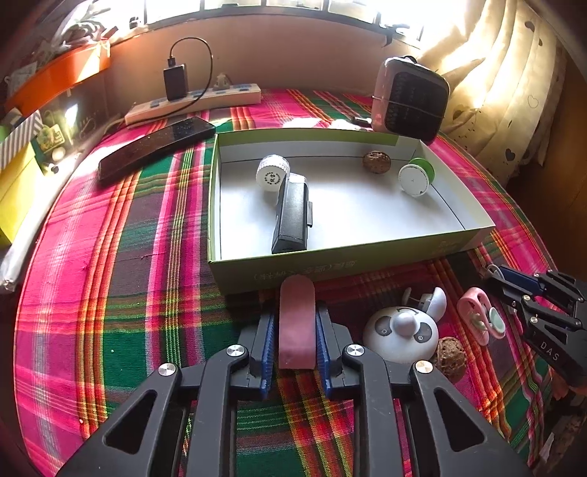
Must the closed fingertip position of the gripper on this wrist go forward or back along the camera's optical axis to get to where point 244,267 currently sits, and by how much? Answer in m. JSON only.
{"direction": "back", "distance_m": 0.020}

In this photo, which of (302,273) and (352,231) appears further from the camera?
(352,231)

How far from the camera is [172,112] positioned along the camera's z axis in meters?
0.297

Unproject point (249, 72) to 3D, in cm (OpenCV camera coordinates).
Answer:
(-10.0, -40.5, 39.4)

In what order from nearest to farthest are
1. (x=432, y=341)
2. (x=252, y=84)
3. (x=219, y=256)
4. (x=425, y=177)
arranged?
(x=432, y=341), (x=219, y=256), (x=425, y=177), (x=252, y=84)

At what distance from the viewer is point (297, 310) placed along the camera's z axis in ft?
0.351

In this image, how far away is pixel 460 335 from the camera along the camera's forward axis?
0.124 meters

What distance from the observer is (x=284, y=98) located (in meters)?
0.372

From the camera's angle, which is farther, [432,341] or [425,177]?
[425,177]

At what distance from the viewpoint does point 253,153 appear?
208 mm

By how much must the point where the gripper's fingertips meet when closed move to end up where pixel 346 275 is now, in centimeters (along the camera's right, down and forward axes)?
(3.5, -1.8, 1.3)

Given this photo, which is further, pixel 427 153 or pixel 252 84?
pixel 252 84

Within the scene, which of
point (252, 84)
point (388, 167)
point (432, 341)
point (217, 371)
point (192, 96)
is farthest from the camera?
point (252, 84)

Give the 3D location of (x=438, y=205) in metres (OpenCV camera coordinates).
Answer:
(0.158, -0.048, 0.207)

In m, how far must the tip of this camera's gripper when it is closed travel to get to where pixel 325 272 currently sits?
0.029

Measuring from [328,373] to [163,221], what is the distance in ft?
0.540

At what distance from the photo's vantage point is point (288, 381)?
0.347ft

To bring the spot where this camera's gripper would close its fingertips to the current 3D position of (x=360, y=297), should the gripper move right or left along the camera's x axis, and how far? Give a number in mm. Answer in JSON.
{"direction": "right", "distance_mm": 43}

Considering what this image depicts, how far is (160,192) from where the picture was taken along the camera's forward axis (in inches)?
7.18

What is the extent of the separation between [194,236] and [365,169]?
0.182 m

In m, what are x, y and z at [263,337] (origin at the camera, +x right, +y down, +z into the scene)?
(-0.012, 0.036, 0.089)

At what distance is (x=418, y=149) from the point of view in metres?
0.235

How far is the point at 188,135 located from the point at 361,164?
20.7 centimetres

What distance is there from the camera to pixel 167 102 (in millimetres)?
295

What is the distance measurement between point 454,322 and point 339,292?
0.094 m

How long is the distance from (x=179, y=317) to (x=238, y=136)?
16.4 cm

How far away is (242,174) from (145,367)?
17.7 centimetres
